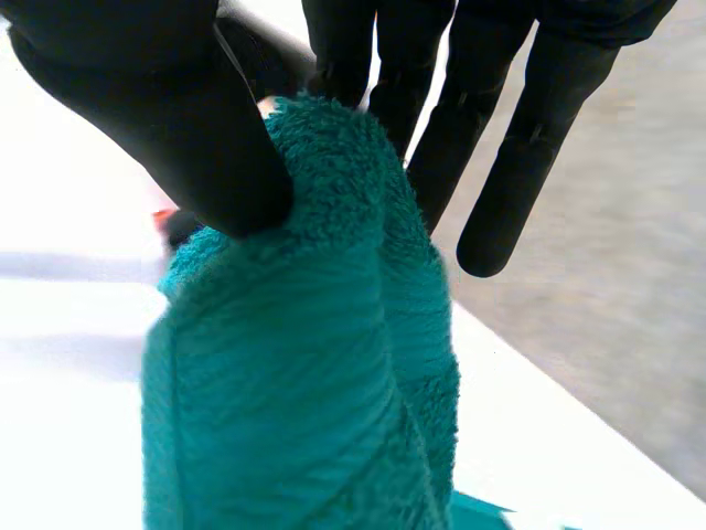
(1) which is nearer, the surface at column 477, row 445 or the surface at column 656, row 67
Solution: The surface at column 477, row 445
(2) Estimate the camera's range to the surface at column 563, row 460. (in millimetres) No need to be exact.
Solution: 479 mm
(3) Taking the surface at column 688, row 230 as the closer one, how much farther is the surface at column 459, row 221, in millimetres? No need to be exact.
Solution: 309 mm
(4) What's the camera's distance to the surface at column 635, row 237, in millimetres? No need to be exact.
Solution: 600 mm
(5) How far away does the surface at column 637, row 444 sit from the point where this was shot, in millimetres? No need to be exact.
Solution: 574 mm
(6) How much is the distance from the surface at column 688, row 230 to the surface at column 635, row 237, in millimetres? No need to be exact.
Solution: 61 mm
